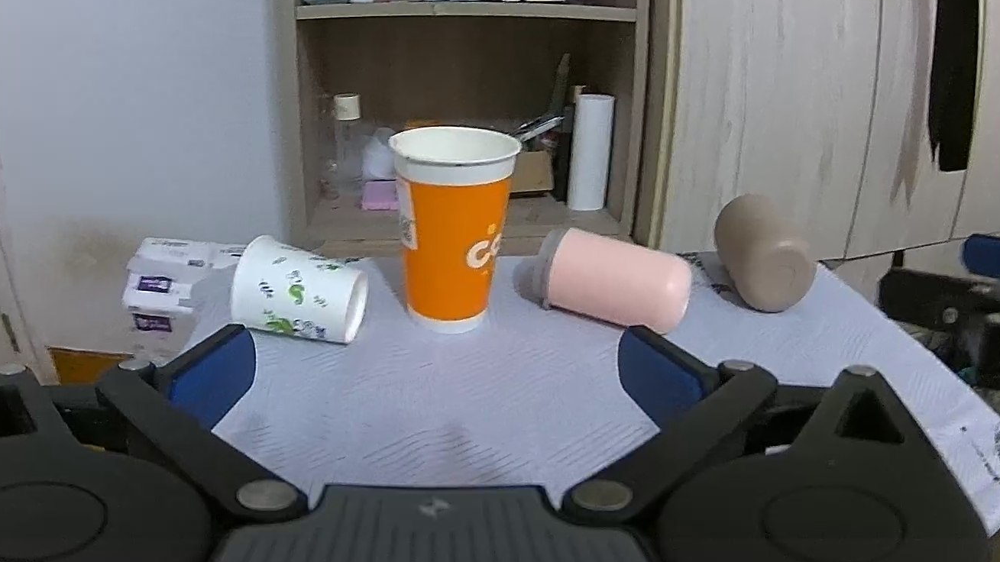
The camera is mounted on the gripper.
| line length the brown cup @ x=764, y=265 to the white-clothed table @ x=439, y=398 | 10.9in |
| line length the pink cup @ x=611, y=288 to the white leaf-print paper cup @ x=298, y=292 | 8.6in |
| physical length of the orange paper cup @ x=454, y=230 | 5.6in |
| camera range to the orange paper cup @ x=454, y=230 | 14.5in |
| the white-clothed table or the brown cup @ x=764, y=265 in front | the white-clothed table |
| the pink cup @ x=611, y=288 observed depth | 15.5in |
